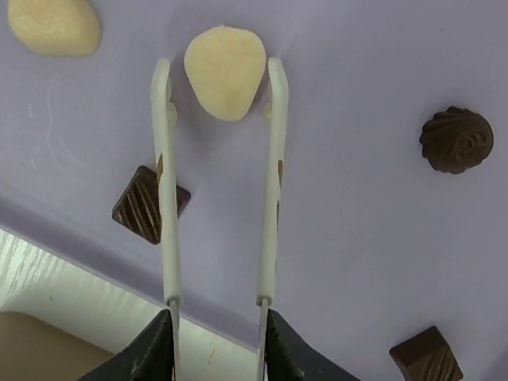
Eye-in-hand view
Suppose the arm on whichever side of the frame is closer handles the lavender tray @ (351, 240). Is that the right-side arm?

Yes.

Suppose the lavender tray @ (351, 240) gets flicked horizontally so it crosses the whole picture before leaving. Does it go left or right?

Left.

